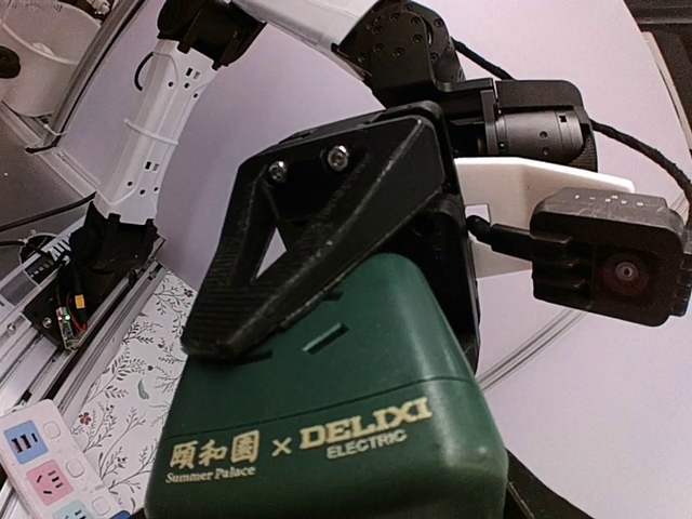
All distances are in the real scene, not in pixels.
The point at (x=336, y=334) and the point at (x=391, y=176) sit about 41 millimetres from each other.
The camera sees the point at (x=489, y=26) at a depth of 459 millimetres.
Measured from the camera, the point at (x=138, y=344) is 427 millimetres away.
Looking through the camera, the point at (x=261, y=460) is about 43 millimetres away.
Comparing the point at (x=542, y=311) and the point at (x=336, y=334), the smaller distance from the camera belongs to the point at (x=336, y=334).
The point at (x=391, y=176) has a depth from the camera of 84 millimetres.
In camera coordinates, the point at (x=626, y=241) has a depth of 82 millimetres.
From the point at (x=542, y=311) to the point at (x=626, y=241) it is 744 millimetres.
